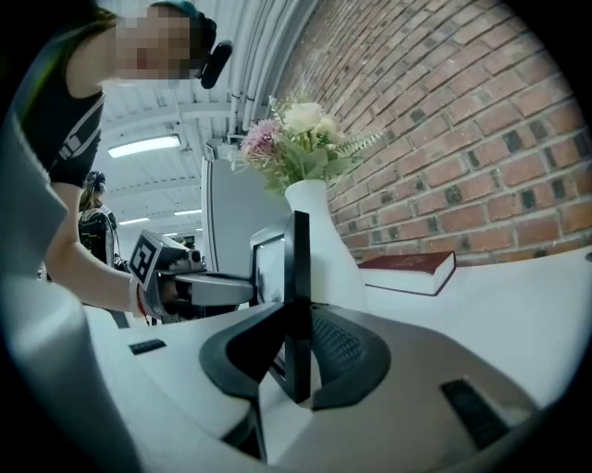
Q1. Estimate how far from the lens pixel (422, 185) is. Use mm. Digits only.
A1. 284

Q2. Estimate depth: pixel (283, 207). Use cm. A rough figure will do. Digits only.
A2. 90

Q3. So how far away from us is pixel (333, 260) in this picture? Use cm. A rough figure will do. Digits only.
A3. 15

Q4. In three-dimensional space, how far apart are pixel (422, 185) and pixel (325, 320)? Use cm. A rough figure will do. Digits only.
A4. 42

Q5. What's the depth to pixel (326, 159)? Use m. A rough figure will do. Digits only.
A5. 0.13

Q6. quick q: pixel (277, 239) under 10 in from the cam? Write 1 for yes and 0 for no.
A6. 1

